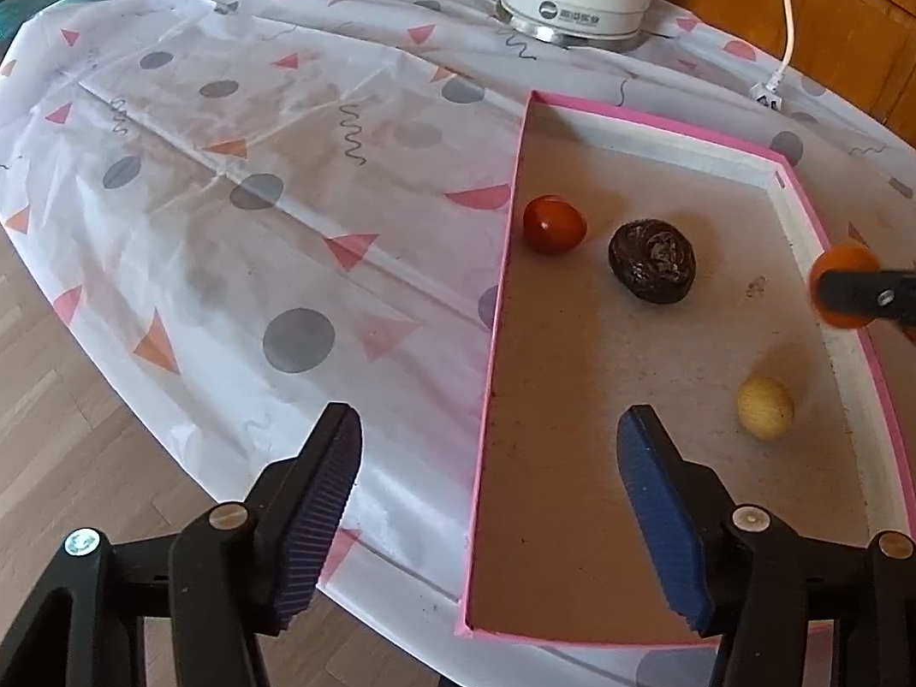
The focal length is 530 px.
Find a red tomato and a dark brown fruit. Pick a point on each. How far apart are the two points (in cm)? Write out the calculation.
Red tomato: pixel (556, 224), depth ≈ 24.8 cm
Dark brown fruit: pixel (651, 255), depth ≈ 23.9 cm
Offset across the image ≈ 4.6 cm
Depth offset = 24.8 − 23.9 = 0.9 cm
Total distance = √(offset across the image² + depth offset²) = √(4.6² + 0.9²) = 4.7 cm
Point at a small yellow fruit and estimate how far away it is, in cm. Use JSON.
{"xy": [764, 402], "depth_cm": 19.3}
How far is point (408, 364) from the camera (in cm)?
21.0
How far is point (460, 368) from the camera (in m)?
0.21
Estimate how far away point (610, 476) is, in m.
0.19
